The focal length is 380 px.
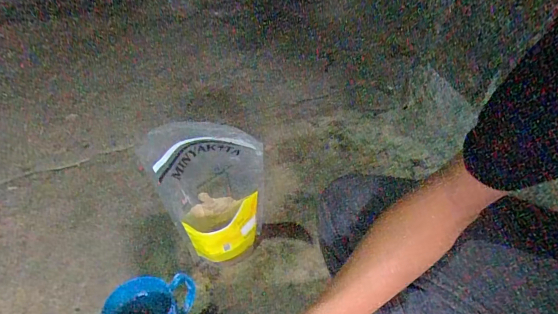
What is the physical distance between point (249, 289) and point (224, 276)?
0.146 ft

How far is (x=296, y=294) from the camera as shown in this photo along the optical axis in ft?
1.740

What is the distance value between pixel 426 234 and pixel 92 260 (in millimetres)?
488

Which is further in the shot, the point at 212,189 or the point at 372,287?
the point at 212,189

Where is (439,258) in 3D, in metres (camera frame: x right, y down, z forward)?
(0.165, 0.105, 0.390)

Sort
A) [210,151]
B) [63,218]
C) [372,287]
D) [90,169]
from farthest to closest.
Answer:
[90,169], [63,218], [210,151], [372,287]

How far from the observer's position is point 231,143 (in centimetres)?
47.8

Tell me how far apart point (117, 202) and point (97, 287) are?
0.533 feet

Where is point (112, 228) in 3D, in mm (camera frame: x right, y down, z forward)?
(-282, 121, 628)

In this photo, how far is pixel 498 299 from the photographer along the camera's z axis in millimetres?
384

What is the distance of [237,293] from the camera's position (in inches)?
21.00

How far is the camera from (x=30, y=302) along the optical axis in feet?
1.719

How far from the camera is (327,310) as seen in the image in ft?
1.198

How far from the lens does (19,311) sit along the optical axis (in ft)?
1.680

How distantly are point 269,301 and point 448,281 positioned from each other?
0.241 metres

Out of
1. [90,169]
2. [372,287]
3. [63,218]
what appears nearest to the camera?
[372,287]

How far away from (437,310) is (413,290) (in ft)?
0.103

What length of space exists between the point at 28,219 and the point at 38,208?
23 mm

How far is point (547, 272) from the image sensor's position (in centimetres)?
37.5

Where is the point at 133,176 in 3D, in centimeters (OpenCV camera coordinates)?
(-27.8, 3.8, 71.4)

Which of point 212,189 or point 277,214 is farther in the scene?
point 277,214

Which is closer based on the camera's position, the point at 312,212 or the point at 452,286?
the point at 452,286

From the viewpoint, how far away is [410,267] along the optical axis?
38.6 cm
